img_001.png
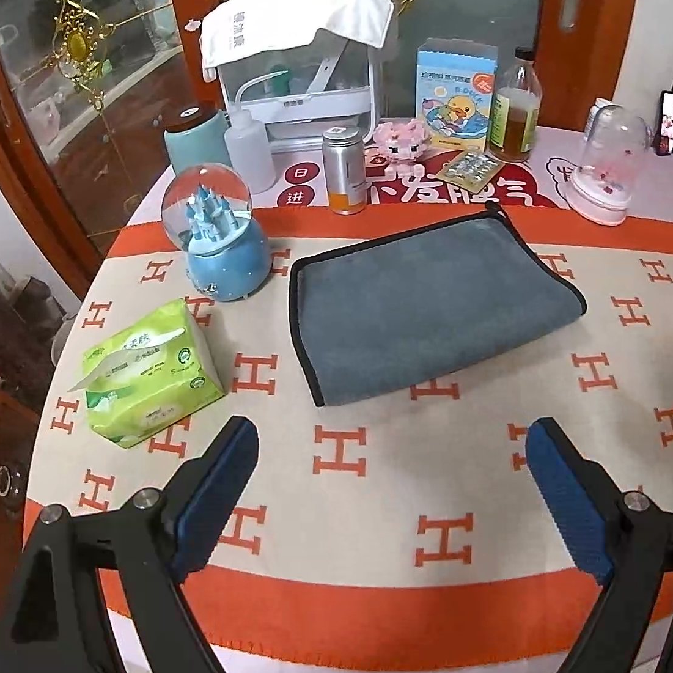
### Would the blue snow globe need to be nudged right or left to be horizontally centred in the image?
Right

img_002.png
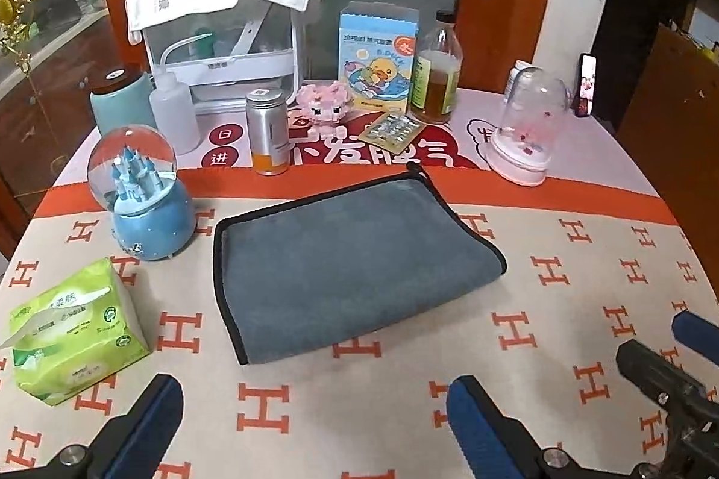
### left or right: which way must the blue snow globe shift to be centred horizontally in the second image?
Right

